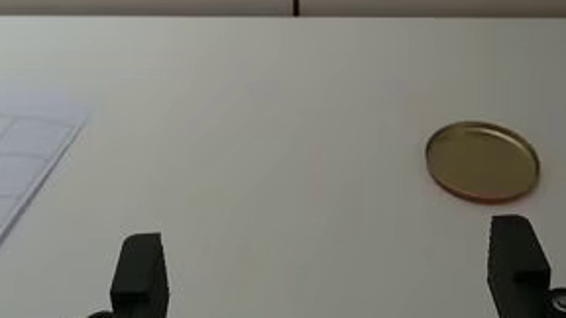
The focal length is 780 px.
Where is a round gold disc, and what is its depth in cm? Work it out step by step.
Pixel: (480, 161)
Opposite edges: (427, 162), (539, 162)
Size in pixels = 539 - 427 = 112 px
Physical size ≈ 6.5 cm
Depth = focal length * physical size / size in pixels = 780 * 6.5 / 112 = 45.3 cm
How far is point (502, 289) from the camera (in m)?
0.163
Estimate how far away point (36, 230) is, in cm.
41.1
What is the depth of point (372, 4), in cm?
58.0
